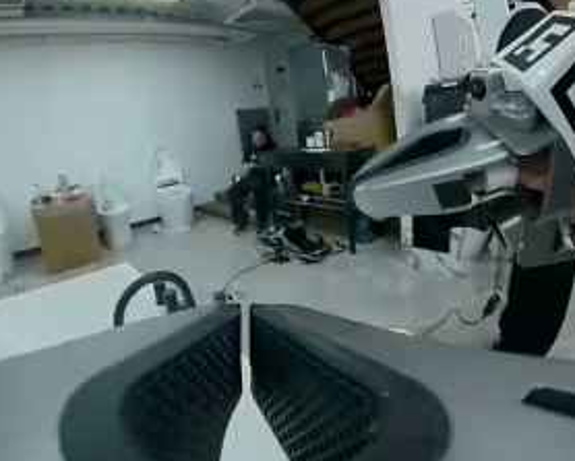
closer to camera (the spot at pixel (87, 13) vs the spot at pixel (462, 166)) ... The spot at pixel (462, 166).
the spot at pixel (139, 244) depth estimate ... 3.53 m.
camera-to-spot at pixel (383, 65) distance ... 4.05 m.
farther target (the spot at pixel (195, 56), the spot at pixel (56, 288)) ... The spot at pixel (195, 56).
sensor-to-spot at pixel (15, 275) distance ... 2.67 m.
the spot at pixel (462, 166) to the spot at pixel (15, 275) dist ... 3.89 m.
